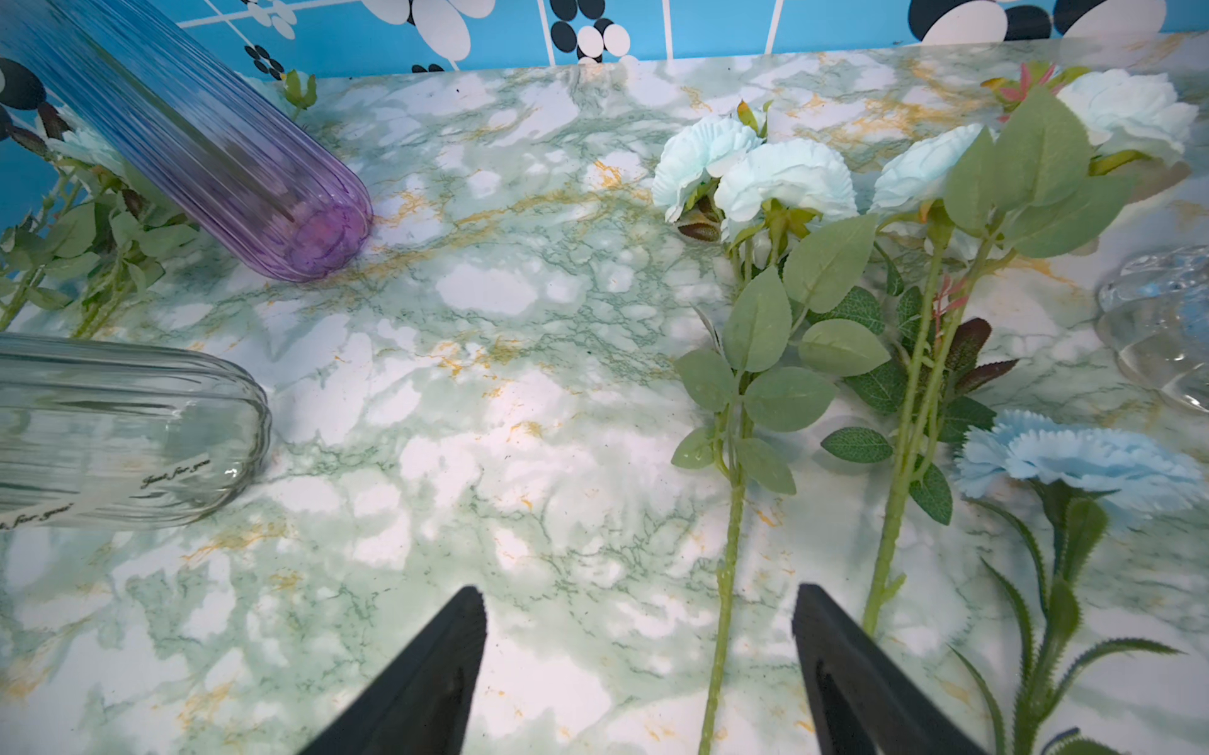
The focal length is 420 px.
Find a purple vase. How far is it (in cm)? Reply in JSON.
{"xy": [182, 116], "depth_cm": 25.4}
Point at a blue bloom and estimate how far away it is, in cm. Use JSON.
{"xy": [1097, 460], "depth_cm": 15.8}
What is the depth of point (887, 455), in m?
0.213
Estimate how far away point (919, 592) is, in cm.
19.6
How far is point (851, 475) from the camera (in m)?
0.221
